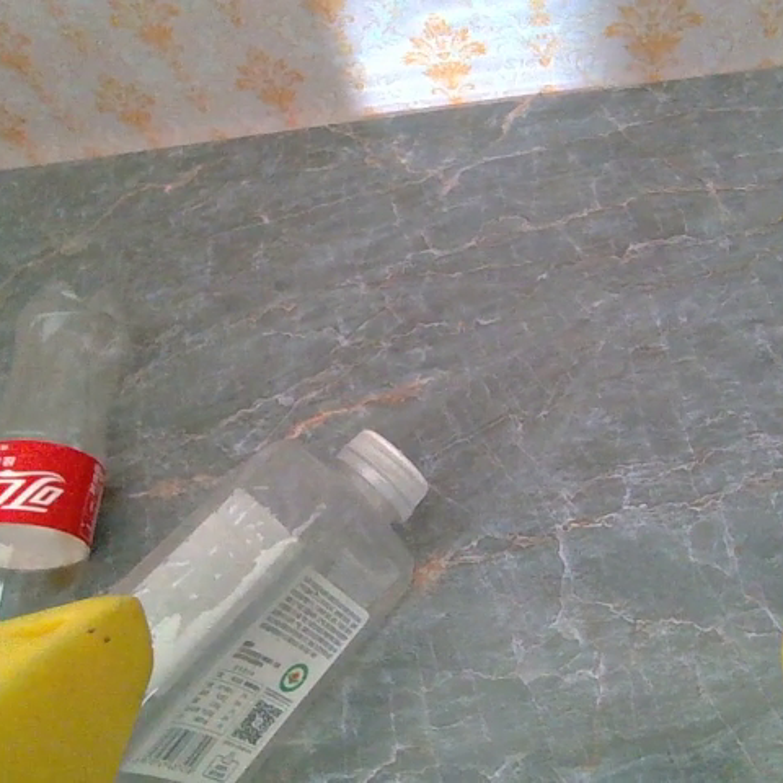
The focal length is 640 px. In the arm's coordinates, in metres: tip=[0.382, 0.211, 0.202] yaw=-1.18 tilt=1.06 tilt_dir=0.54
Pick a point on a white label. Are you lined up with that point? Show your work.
White label: at (227, 716)
Going straight down, the gripper lands at: (595, 738)
Gap right in the image ≈ -0.129 m
Gap up in the image ≈ 0.005 m
Image right, in the arm's axes = (cos(yaw), sin(yaw)) = (cos(-1.18), sin(-1.18)) = (0.381, -0.925)
Image up, in the arm's axes = (-sin(yaw), cos(yaw)) = (0.925, 0.381)
Move = gap right × image right + gap up × image up = -0.129 × (0.381, -0.925) + 0.005 × (0.925, 0.381) = (-0.045, 0.121) m
Target = tip + move = (0.382, 0.211) + (-0.045, 0.121) = (0.337, 0.332) m
Distance to move = √((-0.045)² + 0.121²) = 0.129 m
Lined up (within 0.02 m)? 0.129 ≥ 0.02, so no
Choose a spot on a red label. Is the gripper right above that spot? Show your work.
Red label: at (22, 482)
Going straight down, the gripper lands at: (595, 738)
Gap right in the image ≈ -0.260 m
Gap up in the image ≈ 0.112 m
Image right, in the arm's axes = (cos(yaw), sin(yaw)) = (cos(-1.18), sin(-1.18)) = (0.381, -0.925)
Image up, in the arm's axes = (-sin(yaw), cos(yaw)) = (0.925, 0.381)
Move = gap right × image right + gap up × image up = -0.260 × (0.381, -0.925) + 0.112 × (0.925, 0.381) = (0.005, 0.283) m
Target = tip + move = (0.382, 0.211) + (0.005, 0.283) = (0.387, 0.494) m
Distance to move = √(0.005² + 0.283²) = 0.283 m
Lined up (within 0.02 m)? 0.283 ≥ 0.02, so no
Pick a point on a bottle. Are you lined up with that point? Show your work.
Bottle: at (18, 539)
Going straight down, the gripper lands at: (595, 738)
Gap right in the image ≈ -0.255 m
Gap up in the image ≈ 0.084 m
Image right, in the arm's axes = (cos(yaw), sin(yaw)) = (cos(-1.18), sin(-1.18)) = (0.381, -0.925)
Image up, in the arm's axes = (-sin(yaw), cos(yaw)) = (0.925, 0.381)
Move = gap right × image right + gap up × image up = -0.255 × (0.381, -0.925) + 0.084 × (0.925, 0.381) = (-0.019, 0.268) m
Target = tip + move = (0.382, 0.211) + (-0.019, 0.268) = (0.363, 0.479) m
Distance to move = √((-0.019)² + 0.268²) = 0.269 m
Lined up (within 0.02 m)? 0.269 ≥ 0.02, so no
